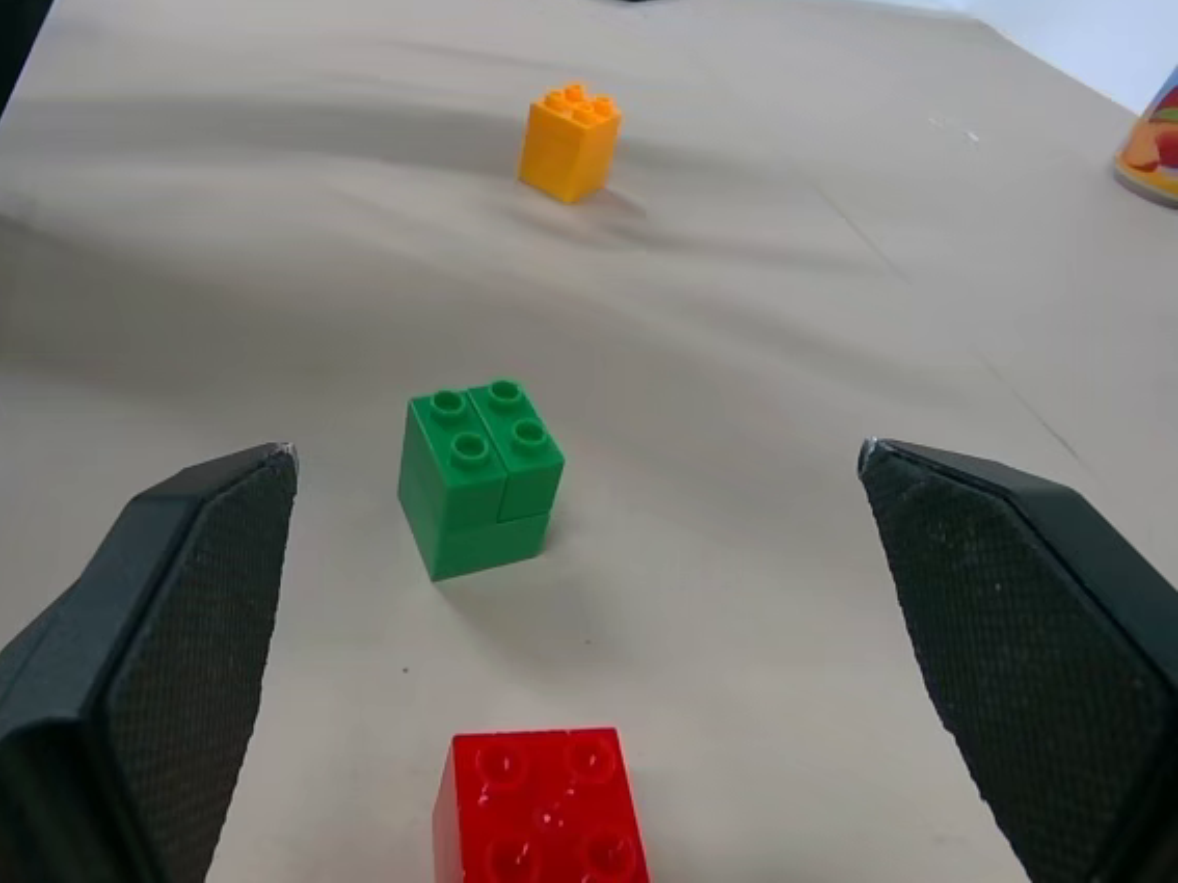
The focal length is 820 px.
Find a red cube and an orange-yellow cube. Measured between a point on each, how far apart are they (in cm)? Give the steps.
Red cube: at (534, 809), depth ≈ 14.3 cm
Orange-yellow cube: at (570, 125), depth ≈ 34.6 cm
Gap in the image plane ≈ 18.5 cm
Depth gap = 34.6 - 14.3 = 20.3 cm
Total distance = √(gap in the image plane² + depth gap²) = √(18.5² + 20.3²) = 27.5 cm
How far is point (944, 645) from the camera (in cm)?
8.5
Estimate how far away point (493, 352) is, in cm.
28.4
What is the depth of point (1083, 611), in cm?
6.5
